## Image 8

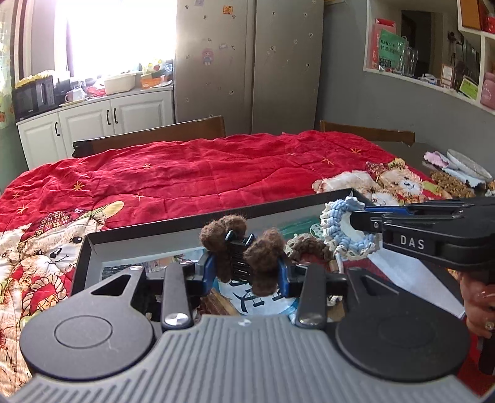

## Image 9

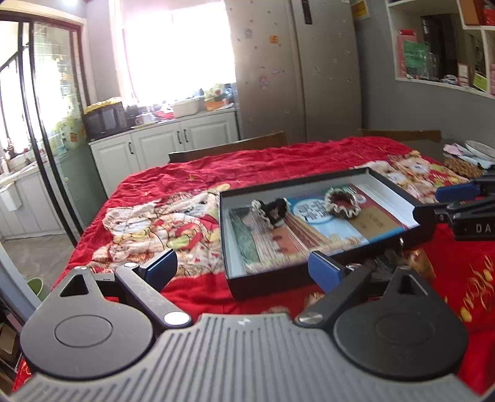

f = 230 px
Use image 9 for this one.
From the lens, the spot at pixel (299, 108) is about 1448 millimetres away.
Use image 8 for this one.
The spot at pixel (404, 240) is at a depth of 123 millimetres.
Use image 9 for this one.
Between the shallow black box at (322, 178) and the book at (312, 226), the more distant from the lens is the shallow black box.
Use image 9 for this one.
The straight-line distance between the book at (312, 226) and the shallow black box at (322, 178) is 129 millimetres.
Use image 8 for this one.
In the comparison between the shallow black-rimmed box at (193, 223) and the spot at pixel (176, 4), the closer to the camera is the shallow black-rimmed box at (193, 223).
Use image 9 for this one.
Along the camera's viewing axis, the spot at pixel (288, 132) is 1512 millimetres out.
